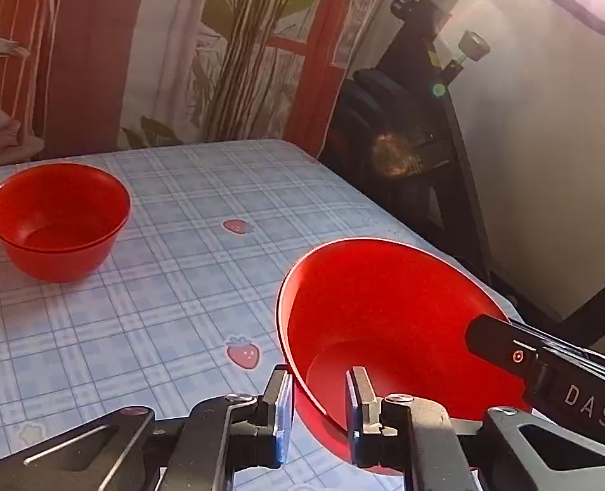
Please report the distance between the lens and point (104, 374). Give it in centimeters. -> Approximately 27.3 centimeters
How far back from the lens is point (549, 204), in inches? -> Approximately 33.5 inches
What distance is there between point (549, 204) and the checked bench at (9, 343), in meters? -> Approximately 0.910 meters
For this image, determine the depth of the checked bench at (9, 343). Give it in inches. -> Approximately 10.2 inches
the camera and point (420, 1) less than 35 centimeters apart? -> No
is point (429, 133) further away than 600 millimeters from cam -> Yes
